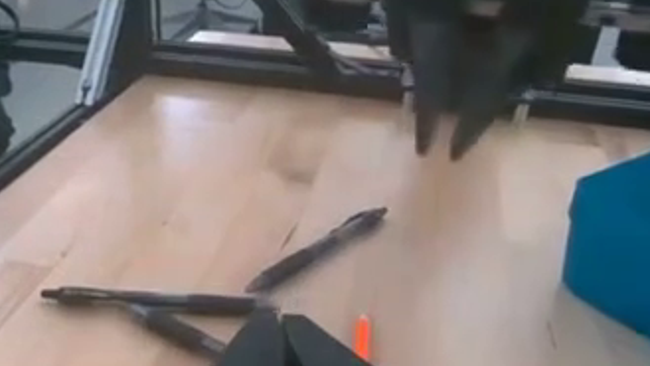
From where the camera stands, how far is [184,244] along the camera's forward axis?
42.9 centimetres

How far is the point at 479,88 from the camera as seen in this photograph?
28.6 centimetres

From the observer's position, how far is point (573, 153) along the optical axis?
60.9 cm

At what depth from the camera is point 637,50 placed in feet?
1.041

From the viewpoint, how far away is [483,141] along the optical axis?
62.4 cm

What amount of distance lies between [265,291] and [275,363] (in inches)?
12.47

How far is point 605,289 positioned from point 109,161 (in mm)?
381

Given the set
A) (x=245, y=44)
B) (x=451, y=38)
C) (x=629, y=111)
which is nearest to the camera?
(x=451, y=38)

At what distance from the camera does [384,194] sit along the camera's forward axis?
51.6cm

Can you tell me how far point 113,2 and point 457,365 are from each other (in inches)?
20.67

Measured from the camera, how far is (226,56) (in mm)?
745

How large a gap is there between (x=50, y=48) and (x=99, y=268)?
0.439 m

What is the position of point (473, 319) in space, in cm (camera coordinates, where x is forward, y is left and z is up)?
(38.7, -8.5, -8.1)

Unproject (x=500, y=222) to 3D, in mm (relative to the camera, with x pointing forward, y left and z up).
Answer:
(492, -126, -30)

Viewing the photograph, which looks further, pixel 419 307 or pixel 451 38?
pixel 419 307

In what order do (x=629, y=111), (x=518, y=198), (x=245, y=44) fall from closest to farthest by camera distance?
1. (x=518, y=198)
2. (x=629, y=111)
3. (x=245, y=44)

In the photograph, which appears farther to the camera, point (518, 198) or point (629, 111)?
point (629, 111)

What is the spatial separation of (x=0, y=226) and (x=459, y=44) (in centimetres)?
32.8

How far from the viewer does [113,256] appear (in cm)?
40.9

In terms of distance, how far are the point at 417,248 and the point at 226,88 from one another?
13.49 inches

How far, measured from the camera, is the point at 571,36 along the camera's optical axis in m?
0.303

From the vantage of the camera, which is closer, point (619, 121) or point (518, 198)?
point (518, 198)

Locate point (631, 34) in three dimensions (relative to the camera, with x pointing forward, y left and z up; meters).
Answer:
(0.311, -0.132, 0.064)
